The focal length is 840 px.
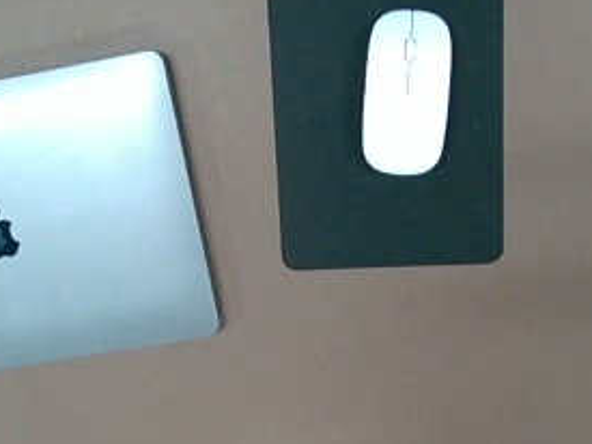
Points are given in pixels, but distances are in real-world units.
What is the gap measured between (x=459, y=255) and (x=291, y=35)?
7.93 inches

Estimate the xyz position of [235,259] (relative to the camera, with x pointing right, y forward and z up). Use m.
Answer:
(-0.045, 0.632, -0.029)

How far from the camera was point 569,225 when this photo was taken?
0.613m

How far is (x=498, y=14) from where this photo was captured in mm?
591

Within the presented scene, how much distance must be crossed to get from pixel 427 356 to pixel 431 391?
0.093 feet

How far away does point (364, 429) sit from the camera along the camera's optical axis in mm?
648

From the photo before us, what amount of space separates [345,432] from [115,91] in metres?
0.311

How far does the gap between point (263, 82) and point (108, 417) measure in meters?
0.288

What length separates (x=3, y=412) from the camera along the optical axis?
2.175ft

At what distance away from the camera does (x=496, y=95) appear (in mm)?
600

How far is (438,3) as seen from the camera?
23.32 inches

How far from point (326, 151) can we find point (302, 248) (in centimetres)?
7.5

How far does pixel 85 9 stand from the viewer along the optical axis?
60.8 centimetres

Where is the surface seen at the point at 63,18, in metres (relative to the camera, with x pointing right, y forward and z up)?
(-0.166, 0.610, 0.144)

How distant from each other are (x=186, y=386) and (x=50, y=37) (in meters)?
0.278

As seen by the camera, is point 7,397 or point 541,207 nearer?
point 541,207

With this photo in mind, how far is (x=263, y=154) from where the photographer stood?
24.32 inches

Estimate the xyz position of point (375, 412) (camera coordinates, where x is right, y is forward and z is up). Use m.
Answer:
(0.063, 0.646, -0.150)

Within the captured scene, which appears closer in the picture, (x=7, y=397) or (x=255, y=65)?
(x=255, y=65)

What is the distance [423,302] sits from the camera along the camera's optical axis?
2.063 feet
